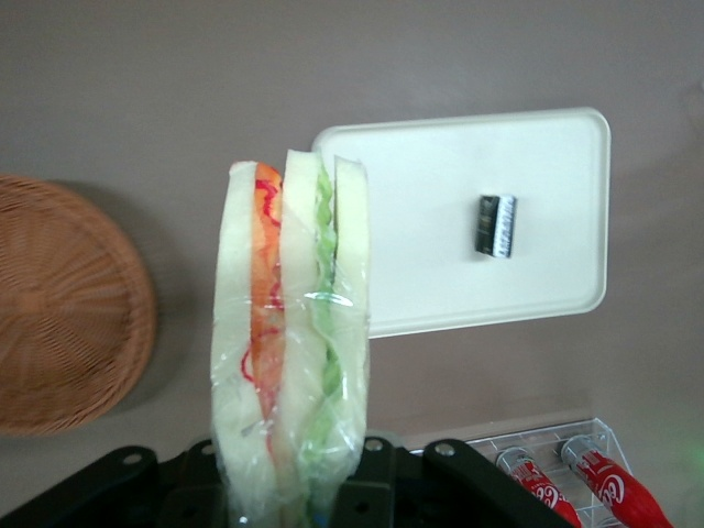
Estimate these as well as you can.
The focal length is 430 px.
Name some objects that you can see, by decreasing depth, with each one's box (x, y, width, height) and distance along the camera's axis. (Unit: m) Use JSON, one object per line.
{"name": "clear plastic container", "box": [466, 418, 165, 110], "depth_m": 0.621}
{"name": "red Coca-Cola bottle", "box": [496, 448, 86, 80], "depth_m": 0.595}
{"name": "white tray", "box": [314, 109, 296, 229], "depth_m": 0.534}
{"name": "black and silver battery", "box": [475, 195, 42, 63], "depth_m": 0.517}
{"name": "red Coca-Cola bottle", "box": [561, 436, 112, 92], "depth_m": 0.512}
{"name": "brown wicker basket", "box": [0, 175, 156, 260], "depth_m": 0.506}

